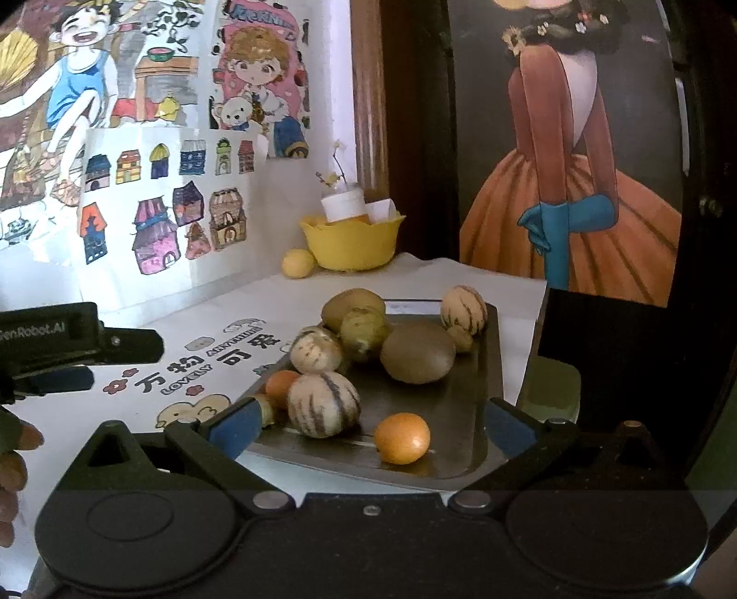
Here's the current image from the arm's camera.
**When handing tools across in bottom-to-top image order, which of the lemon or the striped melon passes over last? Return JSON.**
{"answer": "the lemon"}

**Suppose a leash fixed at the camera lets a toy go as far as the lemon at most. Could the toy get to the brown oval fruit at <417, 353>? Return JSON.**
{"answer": "yes"}

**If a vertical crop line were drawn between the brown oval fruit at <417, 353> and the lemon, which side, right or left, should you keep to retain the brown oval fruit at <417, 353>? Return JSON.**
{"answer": "right"}

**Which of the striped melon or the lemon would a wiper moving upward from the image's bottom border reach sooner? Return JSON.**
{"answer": "the striped melon"}

